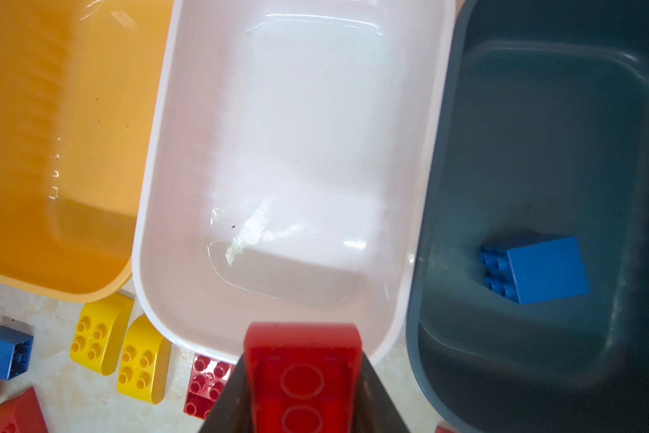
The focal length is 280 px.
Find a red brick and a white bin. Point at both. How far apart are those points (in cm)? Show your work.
Red brick: pixel (302, 395), depth ≈ 7.9 cm
White bin: pixel (287, 121), depth ≈ 22.3 cm
Gap in the image plane ≈ 11.6 cm
Depth gap = 22.3 − 7.9 = 14.4 cm
Total distance = √(gap in the image plane² + depth gap²) = √(11.6² + 14.4²) = 18.5 cm
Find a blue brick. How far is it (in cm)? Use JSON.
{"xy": [543, 269], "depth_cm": 16.4}
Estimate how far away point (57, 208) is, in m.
0.256
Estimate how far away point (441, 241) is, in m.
0.203
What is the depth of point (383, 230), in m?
0.202
